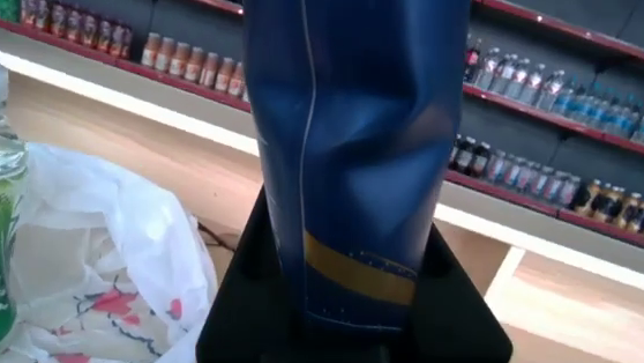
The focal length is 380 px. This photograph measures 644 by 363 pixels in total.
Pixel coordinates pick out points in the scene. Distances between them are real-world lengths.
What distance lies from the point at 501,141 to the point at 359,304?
7.277ft

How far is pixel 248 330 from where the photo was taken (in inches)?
2.66

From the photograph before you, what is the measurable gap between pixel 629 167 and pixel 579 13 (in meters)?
0.844

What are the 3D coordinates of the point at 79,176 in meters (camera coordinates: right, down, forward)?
(-0.256, -0.005, 0.387)

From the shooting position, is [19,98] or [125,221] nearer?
[125,221]

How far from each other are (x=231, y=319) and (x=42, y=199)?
413 mm

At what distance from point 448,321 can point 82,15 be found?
6.738 ft

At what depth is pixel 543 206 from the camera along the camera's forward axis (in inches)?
74.69

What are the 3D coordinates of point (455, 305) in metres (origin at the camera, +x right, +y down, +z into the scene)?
(0.026, 0.024, 0.076)

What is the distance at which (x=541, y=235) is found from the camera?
1.582 feet

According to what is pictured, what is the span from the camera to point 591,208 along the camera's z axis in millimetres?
1899

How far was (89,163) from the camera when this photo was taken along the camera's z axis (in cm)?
39.0

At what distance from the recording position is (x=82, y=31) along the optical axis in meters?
1.669

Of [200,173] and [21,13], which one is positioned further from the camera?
[21,13]

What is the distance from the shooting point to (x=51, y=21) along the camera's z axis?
1.636 m

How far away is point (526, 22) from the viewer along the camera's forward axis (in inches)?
79.66

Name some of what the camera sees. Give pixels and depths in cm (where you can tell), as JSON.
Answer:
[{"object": "bag", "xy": [126, 250], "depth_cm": 40.5}, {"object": "blue pouch", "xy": [358, 134]}]

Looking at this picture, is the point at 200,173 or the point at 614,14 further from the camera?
the point at 614,14
